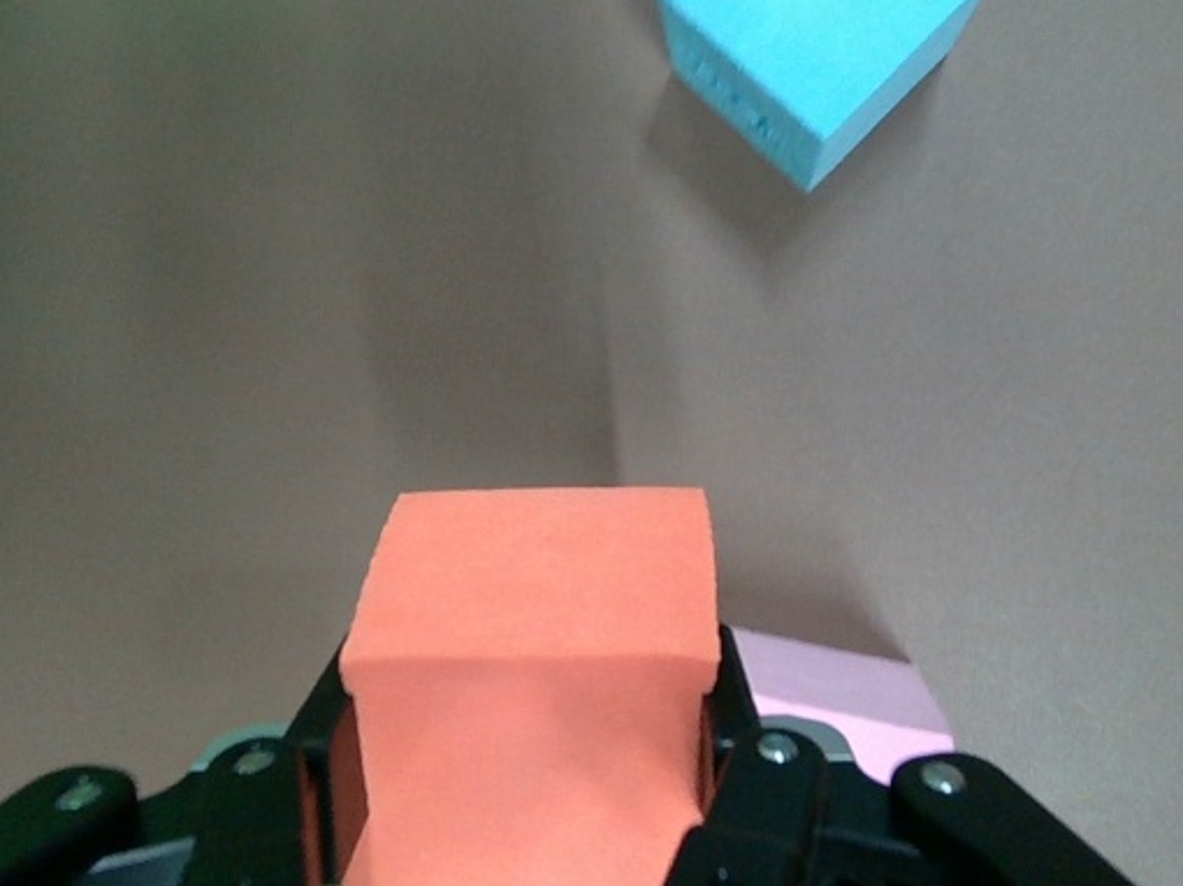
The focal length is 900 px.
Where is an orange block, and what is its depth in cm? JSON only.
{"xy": [530, 652], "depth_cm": 13.2}
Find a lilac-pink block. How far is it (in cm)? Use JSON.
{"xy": [875, 699], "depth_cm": 22.2}
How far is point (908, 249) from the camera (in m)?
0.27
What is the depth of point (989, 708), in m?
0.26
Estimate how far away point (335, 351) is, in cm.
29.6
